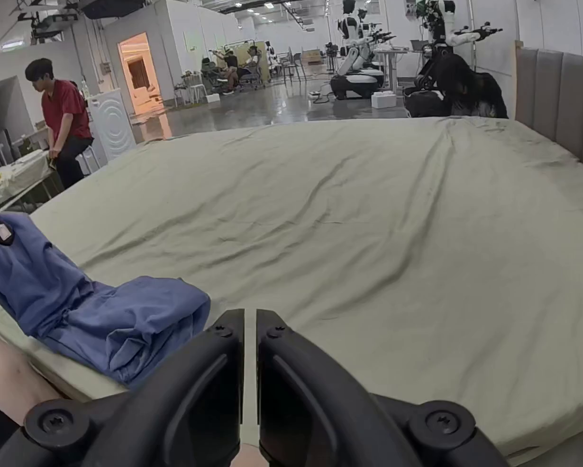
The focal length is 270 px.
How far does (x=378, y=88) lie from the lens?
3.588 metres

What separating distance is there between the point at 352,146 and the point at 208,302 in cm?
65.1

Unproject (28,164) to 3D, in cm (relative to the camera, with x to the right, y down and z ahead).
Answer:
(-167.7, -39.9, 112.2)

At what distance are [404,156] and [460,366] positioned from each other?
583 millimetres

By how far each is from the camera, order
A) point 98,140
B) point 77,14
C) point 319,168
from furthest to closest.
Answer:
point 77,14, point 98,140, point 319,168

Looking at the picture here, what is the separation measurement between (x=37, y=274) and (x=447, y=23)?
2.958m

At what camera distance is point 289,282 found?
37.6cm

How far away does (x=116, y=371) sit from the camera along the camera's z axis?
0.244 metres

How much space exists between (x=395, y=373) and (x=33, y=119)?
7998mm

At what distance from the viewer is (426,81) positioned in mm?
2169

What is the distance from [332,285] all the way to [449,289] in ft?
0.537

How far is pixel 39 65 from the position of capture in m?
1.075

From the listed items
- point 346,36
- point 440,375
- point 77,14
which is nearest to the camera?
point 440,375

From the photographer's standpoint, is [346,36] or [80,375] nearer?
[80,375]

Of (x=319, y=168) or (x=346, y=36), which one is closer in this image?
(x=319, y=168)

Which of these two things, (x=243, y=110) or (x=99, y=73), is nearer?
(x=243, y=110)

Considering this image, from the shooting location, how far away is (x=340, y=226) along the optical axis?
0.469 meters

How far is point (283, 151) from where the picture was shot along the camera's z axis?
2.680 ft

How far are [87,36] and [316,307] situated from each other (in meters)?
8.805

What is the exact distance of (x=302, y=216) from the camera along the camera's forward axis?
505 millimetres

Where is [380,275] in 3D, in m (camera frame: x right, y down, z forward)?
(0.125, 0.059, 0.368)

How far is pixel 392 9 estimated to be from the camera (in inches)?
166.17

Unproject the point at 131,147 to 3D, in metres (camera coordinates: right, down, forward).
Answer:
(-1.880, -0.994, 2.679)
